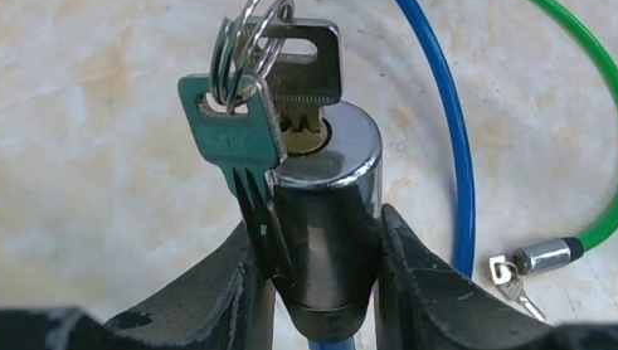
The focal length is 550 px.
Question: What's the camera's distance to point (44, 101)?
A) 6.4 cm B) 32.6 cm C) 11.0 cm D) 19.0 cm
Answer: B

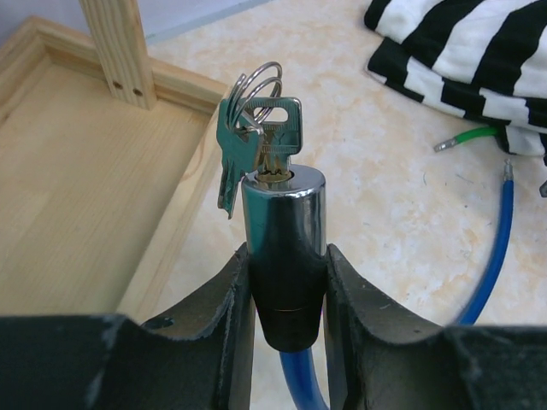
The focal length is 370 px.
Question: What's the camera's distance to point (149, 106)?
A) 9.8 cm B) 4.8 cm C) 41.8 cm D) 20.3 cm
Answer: C

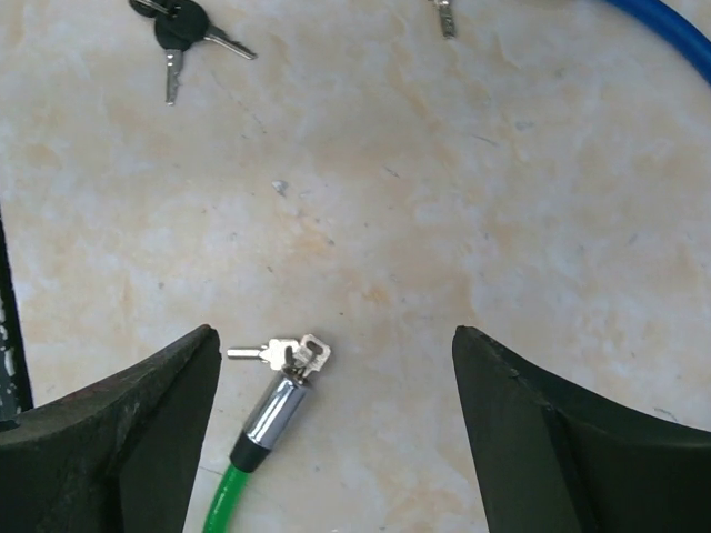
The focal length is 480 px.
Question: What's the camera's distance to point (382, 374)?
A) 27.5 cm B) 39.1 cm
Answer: A

